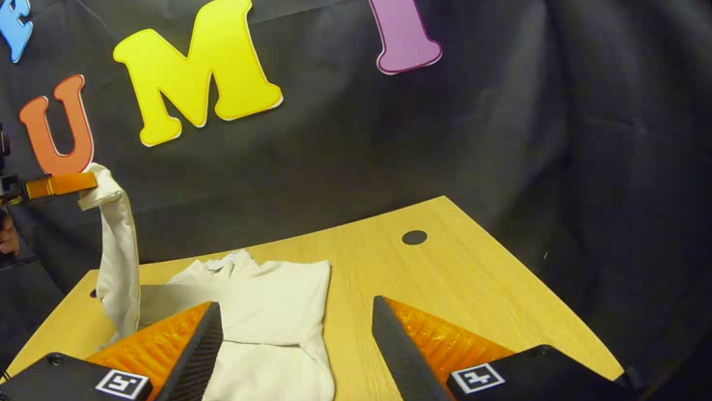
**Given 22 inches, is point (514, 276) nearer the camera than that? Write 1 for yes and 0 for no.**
1

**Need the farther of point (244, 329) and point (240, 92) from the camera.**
point (240, 92)

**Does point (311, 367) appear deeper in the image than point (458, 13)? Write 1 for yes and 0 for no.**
0

